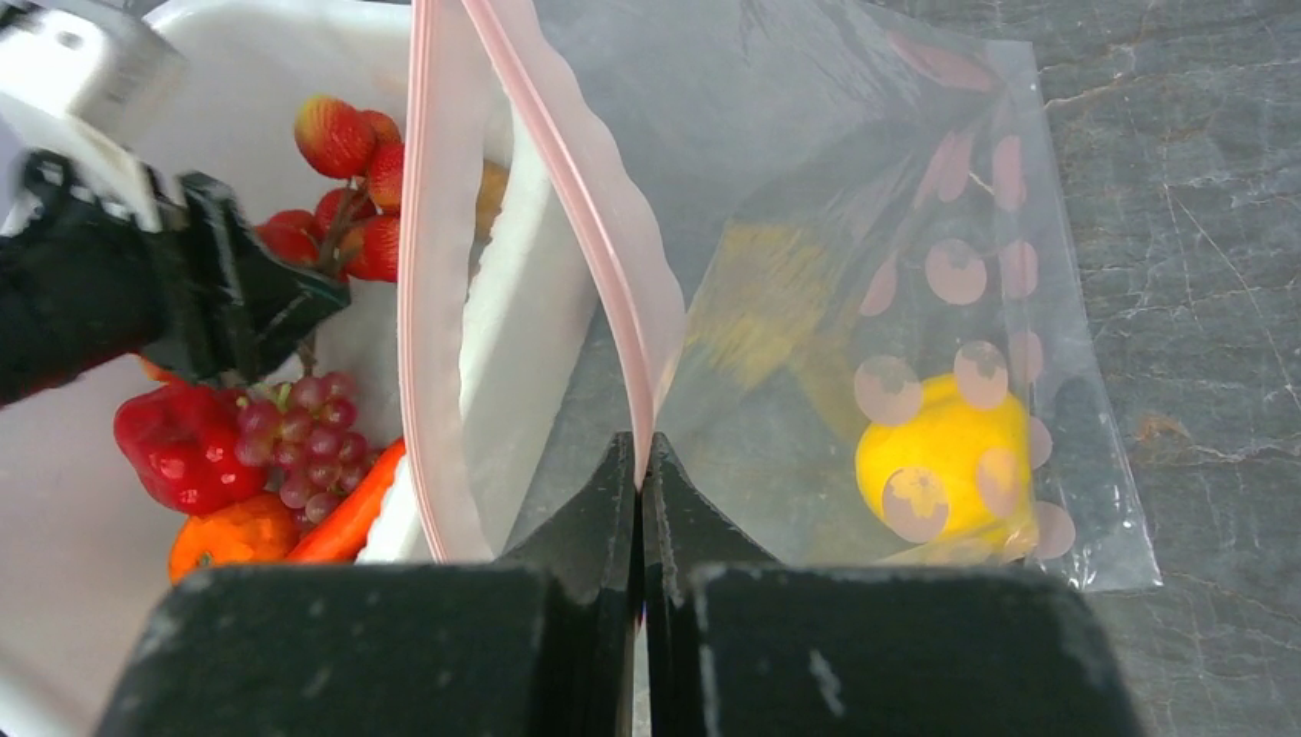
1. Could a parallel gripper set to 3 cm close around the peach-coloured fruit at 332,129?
No
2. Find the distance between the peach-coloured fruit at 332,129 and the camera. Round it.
36 cm
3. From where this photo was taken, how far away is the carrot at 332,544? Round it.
34 cm
